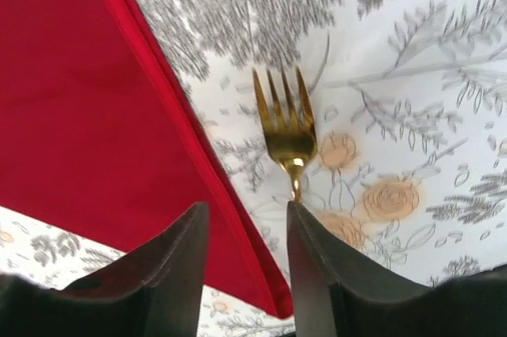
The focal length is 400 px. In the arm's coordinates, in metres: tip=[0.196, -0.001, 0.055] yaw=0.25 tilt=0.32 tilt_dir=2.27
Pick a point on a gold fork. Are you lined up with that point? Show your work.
Gold fork: at (292, 141)
Spot straight below the gripper: (262, 146)
Offset right in the picture ≈ 0.014 m
Offset up in the picture ≈ 0.005 m
Picture right, in the arm's axes = (cos(yaw), sin(yaw)) = (cos(0.25), sin(0.25)) = (0.969, 0.247)
Picture up, in the arm's axes = (-sin(yaw), cos(yaw)) = (-0.247, 0.969)
Move = offset right × picture right + offset up × picture up = 0.014 × (0.969, 0.247) + 0.005 × (-0.247, 0.969) = (0.012, 0.008) m
Goal = tip + move = (0.196, -0.001) + (0.012, 0.008) = (0.208, 0.007) m
Length of the move = √(0.012² + 0.008²) = 0.014 m
Lined up (within 0.02 m)? 0.014 < 0.02, so yes
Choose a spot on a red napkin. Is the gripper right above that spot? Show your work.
Red napkin: at (64, 123)
Spot straight below the gripper: (262, 146)
Offset right in the picture ≈ -0.100 m
Offset up in the picture ≈ 0.006 m
Picture right, in the arm's axes = (cos(yaw), sin(yaw)) = (cos(0.25), sin(0.25)) = (0.969, 0.247)
Picture up, in the arm's axes = (-sin(yaw), cos(yaw)) = (-0.247, 0.969)
Move = offset right × picture right + offset up × picture up = -0.100 × (0.969, 0.247) + 0.006 × (-0.247, 0.969) = (-0.098, -0.019) m
Goal = tip + move = (0.196, -0.001) + (-0.098, -0.019) = (0.098, -0.020) m
Length of the move = √((-0.098)² + (-0.019)²) = 0.100 m
Lined up (within 0.02 m)? 0.100 ≥ 0.02, so no
